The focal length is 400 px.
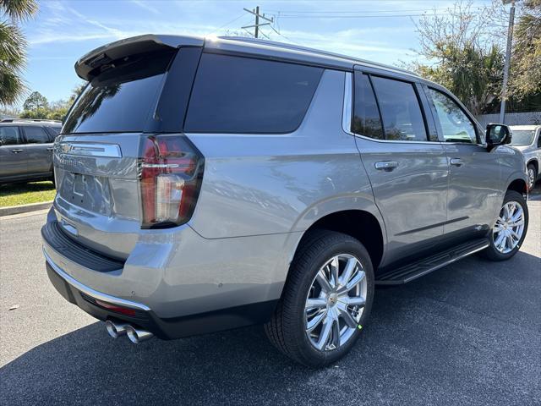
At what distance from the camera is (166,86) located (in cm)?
201

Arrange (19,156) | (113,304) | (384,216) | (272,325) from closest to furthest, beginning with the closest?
(113,304)
(272,325)
(384,216)
(19,156)

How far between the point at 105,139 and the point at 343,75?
1.62 metres

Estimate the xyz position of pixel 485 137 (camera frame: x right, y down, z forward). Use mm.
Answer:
(2229, -679, 4145)

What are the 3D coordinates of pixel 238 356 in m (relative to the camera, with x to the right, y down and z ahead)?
(-0.22, 1.06, 2.76)

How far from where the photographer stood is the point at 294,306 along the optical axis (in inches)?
92.2

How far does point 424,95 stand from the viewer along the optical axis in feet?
11.7

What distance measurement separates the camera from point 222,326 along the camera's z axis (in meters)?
2.17

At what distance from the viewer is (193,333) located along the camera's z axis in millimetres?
2105

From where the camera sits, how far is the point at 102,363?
267 centimetres

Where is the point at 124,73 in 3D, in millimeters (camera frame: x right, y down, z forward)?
(-892, -794, 2447)

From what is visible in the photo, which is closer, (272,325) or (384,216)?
(272,325)

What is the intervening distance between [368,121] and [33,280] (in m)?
3.62

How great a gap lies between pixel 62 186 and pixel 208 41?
147 cm

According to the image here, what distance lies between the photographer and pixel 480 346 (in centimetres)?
292

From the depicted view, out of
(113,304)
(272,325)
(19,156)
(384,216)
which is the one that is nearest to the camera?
(113,304)

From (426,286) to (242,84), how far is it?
2.91 metres

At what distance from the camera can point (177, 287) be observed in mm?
1946

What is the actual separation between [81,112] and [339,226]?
1.98 meters

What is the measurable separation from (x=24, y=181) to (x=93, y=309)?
931 cm

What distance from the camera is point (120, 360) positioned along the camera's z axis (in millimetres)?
2703

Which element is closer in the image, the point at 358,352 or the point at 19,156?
the point at 358,352
